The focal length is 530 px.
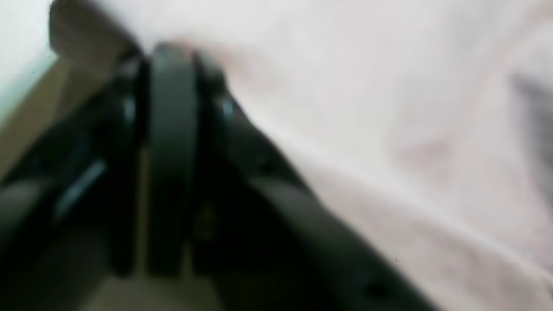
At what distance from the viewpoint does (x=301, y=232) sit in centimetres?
7.4

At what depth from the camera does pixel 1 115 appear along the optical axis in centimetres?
19.7

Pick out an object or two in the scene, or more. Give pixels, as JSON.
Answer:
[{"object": "t-shirt", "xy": [448, 15]}]

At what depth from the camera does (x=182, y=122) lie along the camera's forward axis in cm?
9.9

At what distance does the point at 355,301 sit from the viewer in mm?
66

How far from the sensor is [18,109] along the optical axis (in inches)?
7.87

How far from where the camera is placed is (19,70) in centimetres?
20.2

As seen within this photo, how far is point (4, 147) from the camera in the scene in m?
0.20

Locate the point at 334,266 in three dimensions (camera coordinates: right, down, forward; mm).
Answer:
(7, 13, 70)

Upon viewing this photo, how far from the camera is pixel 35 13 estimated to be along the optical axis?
8.17 inches
